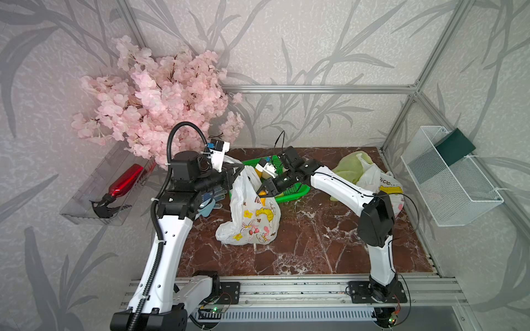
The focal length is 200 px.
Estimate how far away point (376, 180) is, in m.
0.91
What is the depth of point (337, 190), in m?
0.56
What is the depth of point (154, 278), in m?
0.39
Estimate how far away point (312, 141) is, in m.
1.24
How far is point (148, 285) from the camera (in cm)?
38.1
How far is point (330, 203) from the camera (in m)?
1.00
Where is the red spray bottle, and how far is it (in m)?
(104, 209), 0.597 m
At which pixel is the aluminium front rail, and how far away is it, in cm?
(424, 292), 76.4 cm
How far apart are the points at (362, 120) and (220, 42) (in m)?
0.81
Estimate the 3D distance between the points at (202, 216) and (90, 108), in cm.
57.0
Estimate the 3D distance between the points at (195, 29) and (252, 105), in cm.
39.3
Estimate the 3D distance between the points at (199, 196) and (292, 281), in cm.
52.0
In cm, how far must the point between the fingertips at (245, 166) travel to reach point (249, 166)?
7.2
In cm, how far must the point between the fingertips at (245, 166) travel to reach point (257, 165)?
9.4
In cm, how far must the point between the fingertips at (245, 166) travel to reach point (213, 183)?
13.4
